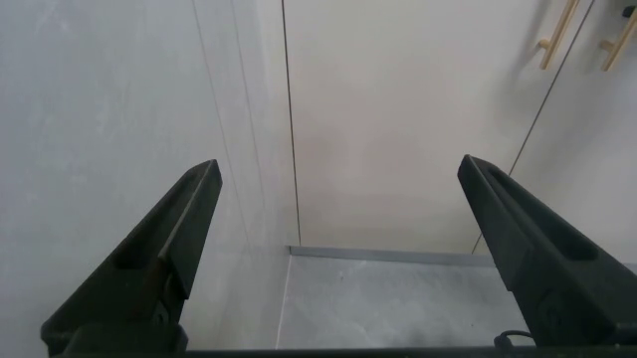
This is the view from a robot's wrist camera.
Question: How far into the scene is the spot at pixel (x=53, y=84), counting from the camera (inches)? No need to be exact. Number only.
Answer: 5

Question: Depth-wise, which is further back, the spot at pixel (x=480, y=57) or the spot at pixel (x=471, y=247)?
Answer: spot at pixel (x=471, y=247)

Question: Please tell me whether the spot at pixel (x=443, y=233) or the spot at pixel (x=256, y=226) is farther from the camera.
Answer: spot at pixel (x=443, y=233)

Question: Say the depth of the spot at pixel (x=544, y=124). Report lengths in inches. No need to be exact. Number only.
Answer: 21

Question: If I'm looking through this camera, how far away is the spot at pixel (x=632, y=139) (inches)? No need to be exact. Number only.
Answer: 22

Question: Say how far the spot at pixel (x=256, y=226) is from the spot at pixel (x=480, y=57). Report lengths in inches. No need to be exact. Number only.
Answer: 16

